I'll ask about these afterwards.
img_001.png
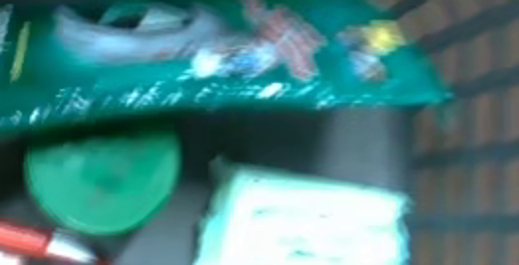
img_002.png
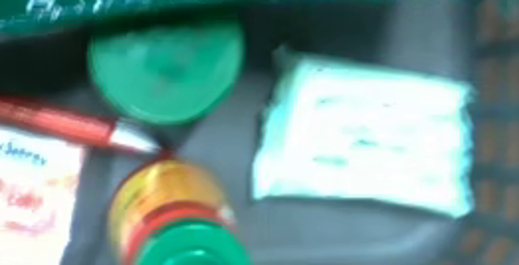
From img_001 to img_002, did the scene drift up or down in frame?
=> Up
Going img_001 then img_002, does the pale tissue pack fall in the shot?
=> No
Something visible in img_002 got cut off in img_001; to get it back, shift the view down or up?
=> Down
